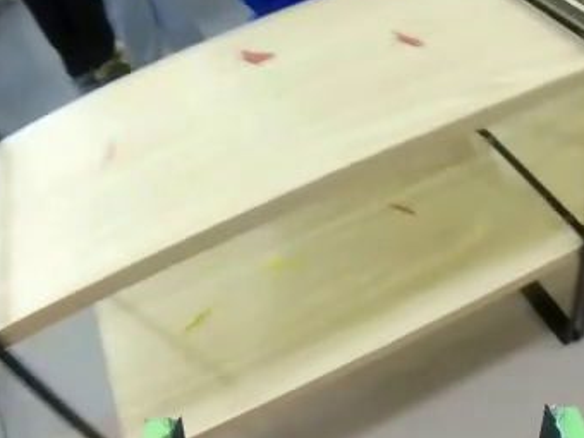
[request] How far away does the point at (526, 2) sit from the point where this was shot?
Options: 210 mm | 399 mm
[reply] 399 mm
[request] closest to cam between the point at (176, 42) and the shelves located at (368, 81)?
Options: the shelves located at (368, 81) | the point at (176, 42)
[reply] the shelves located at (368, 81)
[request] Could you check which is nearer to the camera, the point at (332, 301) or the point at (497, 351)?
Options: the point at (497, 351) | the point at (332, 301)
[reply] the point at (332, 301)
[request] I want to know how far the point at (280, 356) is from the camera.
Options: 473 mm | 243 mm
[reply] 473 mm
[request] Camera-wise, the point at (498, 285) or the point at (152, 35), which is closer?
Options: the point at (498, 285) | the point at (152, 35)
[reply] the point at (498, 285)
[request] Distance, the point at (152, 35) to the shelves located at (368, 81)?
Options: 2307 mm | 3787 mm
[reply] 2307 mm
